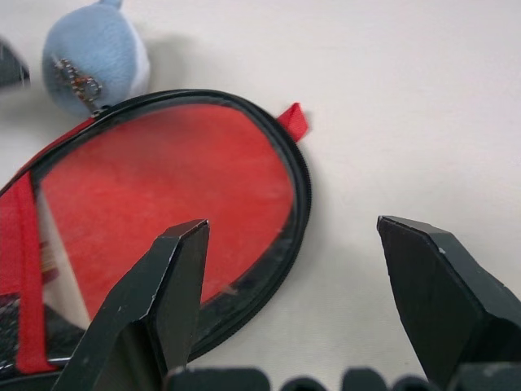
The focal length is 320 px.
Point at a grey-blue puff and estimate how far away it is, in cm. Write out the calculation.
Location: (94, 52)
Endpoints: (43, 81), (140, 38)
Apparent span = √((140 − 43)² + (81 − 38)²) = 106 px
Actual span ≈ 7.2 cm
Distance from the camera = focal length × actual span / apparent span = 320 × 7.2 / 106 = 21.7 cm
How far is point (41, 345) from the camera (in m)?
0.15
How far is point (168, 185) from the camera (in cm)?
19.2
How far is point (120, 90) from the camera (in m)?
0.21
